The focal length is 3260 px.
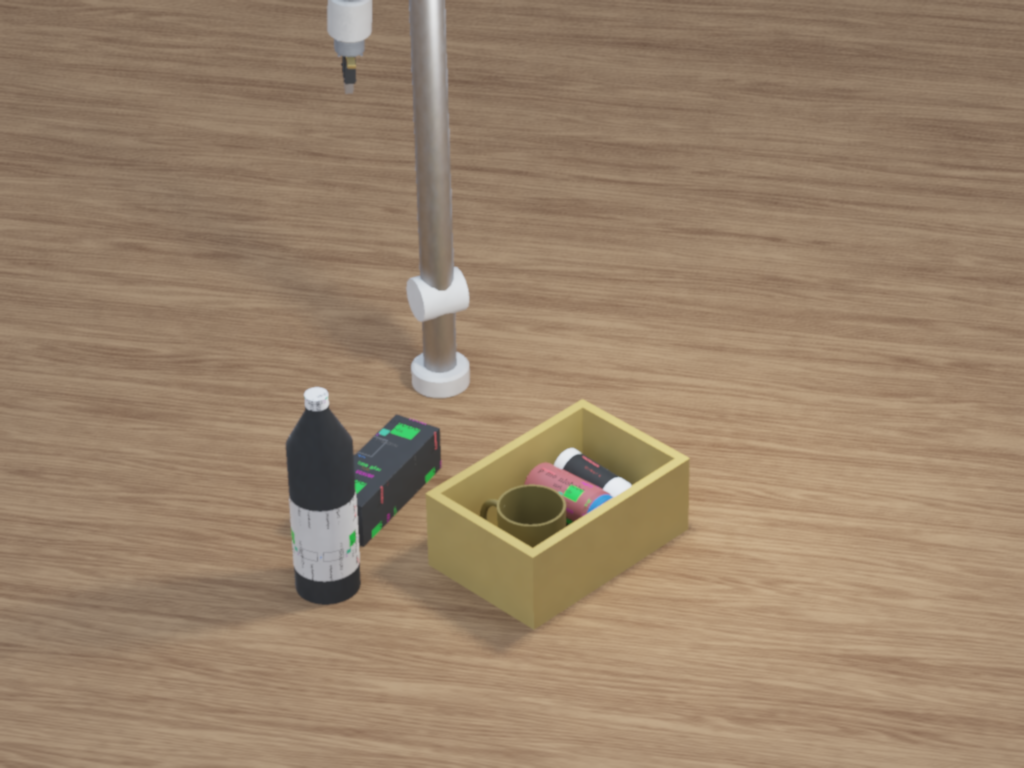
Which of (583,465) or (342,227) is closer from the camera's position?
(583,465)

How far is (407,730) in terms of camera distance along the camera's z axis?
412.0 cm

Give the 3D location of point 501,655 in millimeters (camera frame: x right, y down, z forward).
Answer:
(-14, 353, 4239)

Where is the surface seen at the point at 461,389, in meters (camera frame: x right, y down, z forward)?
(-0.073, 0.008, 4.719)

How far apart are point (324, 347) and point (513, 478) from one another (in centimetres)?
51.7

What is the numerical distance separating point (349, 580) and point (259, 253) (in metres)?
0.874

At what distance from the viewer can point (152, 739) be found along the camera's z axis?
4115mm

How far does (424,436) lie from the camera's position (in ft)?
14.833

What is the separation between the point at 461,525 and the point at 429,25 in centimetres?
67.5

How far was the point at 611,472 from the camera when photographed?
174.92 inches

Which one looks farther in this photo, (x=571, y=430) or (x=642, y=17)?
(x=642, y=17)

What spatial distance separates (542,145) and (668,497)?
3.519 ft

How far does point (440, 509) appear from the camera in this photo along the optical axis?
4320 millimetres

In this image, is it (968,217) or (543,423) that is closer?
(543,423)

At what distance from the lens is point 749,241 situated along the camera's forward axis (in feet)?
16.566

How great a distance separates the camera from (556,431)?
175.73 inches

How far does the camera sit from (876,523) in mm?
4456

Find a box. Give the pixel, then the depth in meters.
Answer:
(393,471), 4.455 meters
